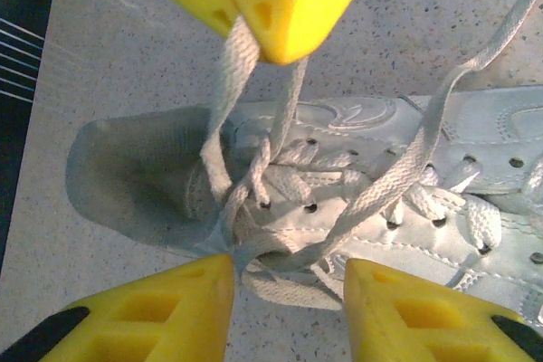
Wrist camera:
the shoe at (452,196) up/down offset (gripper frame)	1.6 cm up
measured depth of the shoe at (452,196)	9.9 cm
